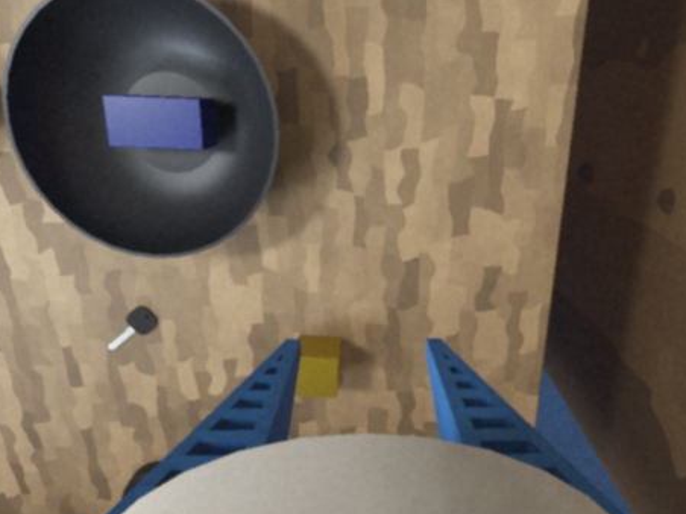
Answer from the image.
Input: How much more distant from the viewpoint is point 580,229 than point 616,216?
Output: It's 124 mm farther away.
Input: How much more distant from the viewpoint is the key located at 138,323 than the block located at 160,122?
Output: It's 97 mm farther away.
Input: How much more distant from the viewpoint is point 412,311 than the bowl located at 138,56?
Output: It's 60 mm farther away.
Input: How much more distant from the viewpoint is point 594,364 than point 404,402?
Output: It's 271 mm farther away.
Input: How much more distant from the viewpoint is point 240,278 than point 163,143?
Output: It's 74 mm farther away.
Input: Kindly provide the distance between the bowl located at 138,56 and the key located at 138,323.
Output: Roughly 234 mm.
